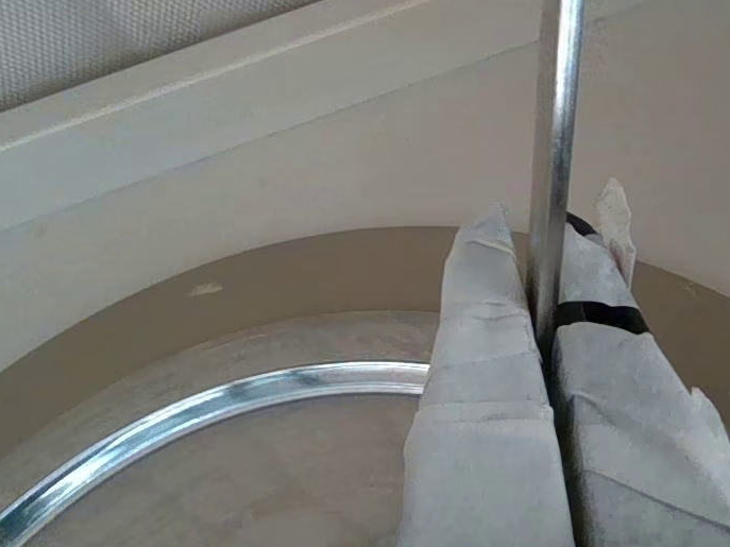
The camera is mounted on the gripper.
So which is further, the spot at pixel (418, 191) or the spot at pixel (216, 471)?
The spot at pixel (418, 191) is further.
